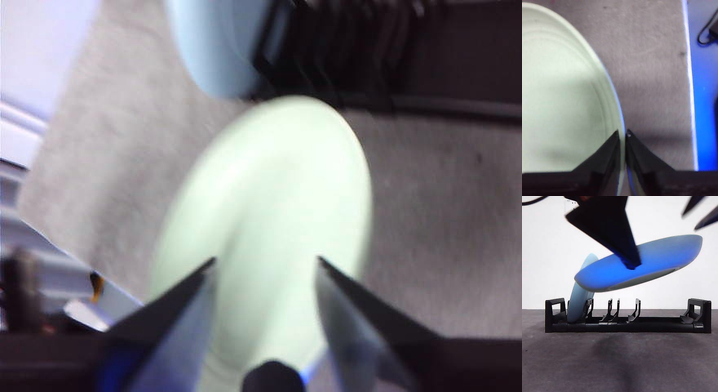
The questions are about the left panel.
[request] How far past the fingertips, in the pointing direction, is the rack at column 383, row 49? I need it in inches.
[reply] about 7.9 inches
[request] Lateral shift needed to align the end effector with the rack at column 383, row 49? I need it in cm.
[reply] 9.4 centimeters to the right
